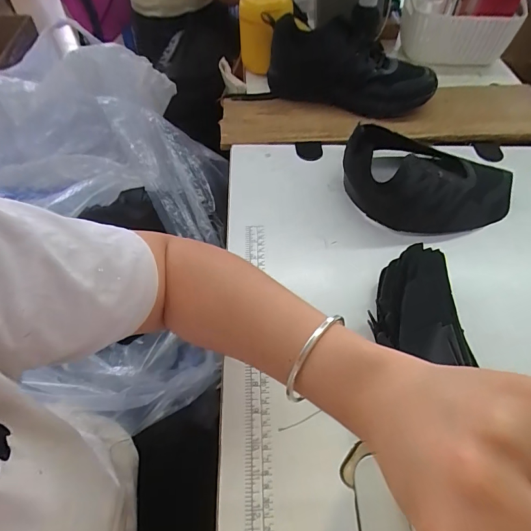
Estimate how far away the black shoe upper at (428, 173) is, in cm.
47.8
